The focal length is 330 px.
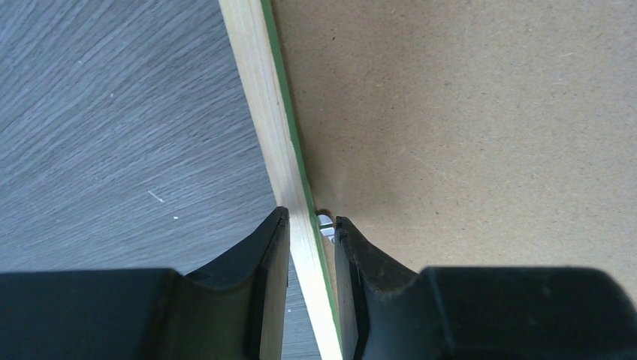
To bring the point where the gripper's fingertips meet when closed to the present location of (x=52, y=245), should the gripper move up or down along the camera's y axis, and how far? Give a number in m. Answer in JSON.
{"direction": "down", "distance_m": 0.034}

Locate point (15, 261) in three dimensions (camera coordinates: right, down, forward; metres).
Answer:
(-0.271, 0.072, 0.288)

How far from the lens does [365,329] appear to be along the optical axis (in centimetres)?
5.9

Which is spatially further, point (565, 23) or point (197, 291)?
point (565, 23)

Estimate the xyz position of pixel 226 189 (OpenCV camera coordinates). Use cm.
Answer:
(-5.1, 0.5, 18.0)

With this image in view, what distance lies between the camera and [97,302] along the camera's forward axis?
0.032 metres

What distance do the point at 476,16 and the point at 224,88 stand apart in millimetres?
103

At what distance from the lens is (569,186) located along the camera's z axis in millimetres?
126

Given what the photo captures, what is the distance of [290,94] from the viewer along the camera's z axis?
13.1 centimetres

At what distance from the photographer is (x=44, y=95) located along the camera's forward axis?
0.171 meters

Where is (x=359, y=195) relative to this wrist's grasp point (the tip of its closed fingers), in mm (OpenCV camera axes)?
(22, -11, 4)

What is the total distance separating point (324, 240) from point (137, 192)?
0.121 m

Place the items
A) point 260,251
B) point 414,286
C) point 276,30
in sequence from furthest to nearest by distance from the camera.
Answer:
point 276,30, point 260,251, point 414,286

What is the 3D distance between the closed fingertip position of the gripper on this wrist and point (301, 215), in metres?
0.009

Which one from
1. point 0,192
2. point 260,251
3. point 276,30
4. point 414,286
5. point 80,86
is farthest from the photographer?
point 0,192

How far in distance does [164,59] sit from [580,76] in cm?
16.0

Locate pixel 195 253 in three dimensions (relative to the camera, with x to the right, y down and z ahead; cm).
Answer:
(-8.4, 5.0, 22.0)

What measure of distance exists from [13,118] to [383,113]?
0.695 ft

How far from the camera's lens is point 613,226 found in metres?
0.131

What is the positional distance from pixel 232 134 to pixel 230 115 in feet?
0.034

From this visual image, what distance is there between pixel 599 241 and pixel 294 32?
152 mm

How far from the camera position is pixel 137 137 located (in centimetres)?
17.4

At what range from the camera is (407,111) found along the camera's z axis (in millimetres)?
124

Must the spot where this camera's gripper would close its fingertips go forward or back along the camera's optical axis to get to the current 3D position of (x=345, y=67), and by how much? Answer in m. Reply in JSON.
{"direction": "back", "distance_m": 0.030}

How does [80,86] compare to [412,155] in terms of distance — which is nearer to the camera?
[412,155]

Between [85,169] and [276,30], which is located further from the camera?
[85,169]

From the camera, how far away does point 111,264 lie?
0.252 meters
